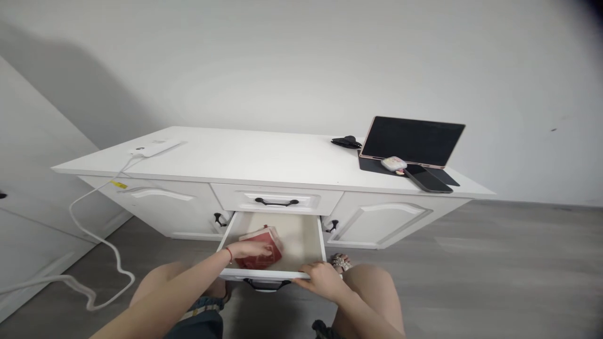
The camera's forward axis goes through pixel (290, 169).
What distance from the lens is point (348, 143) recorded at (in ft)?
1.993

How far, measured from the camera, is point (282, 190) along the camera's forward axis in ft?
1.415

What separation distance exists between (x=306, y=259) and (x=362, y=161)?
51.9 cm

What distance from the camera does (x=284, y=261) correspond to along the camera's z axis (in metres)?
0.527

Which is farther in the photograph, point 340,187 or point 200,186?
point 200,186

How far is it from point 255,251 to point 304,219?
35.3 centimetres

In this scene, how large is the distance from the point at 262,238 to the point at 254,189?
322 mm

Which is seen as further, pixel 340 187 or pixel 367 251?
pixel 367 251

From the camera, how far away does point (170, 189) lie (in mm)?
465

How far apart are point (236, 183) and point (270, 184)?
3.90 inches

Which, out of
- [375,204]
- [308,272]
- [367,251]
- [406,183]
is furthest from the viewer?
[367,251]

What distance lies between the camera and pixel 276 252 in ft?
1.795

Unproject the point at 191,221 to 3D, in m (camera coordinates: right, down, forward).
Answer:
(-0.445, 0.309, 0.660)

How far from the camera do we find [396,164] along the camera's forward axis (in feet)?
1.484

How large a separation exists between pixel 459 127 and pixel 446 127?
0.151 ft

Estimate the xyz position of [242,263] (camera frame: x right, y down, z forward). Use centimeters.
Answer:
(-16.2, 43.0, 50.5)

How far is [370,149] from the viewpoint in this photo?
1.733 feet

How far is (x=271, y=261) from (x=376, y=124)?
0.737 m

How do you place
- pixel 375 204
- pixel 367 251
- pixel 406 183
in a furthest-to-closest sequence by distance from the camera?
pixel 367 251 > pixel 375 204 > pixel 406 183

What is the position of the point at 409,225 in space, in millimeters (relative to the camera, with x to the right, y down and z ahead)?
(492, 300, 600)

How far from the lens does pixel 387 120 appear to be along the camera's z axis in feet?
1.599

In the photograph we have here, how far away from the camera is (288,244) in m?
0.581
